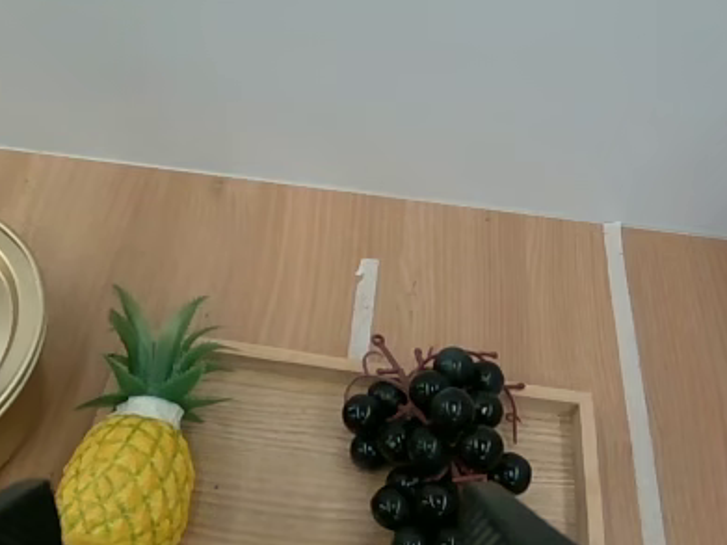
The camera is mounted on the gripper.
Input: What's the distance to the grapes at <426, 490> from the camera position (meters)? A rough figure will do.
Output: Approximately 0.33 m.
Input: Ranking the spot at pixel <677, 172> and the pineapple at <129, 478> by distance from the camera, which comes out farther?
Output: The spot at pixel <677, 172>.
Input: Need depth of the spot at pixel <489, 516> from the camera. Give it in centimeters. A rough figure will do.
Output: Approximately 10 cm.
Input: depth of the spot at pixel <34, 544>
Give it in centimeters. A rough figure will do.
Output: Approximately 10 cm.
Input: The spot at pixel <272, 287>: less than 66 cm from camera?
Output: Yes.
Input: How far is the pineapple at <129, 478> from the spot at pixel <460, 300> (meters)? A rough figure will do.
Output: Approximately 0.24 m.
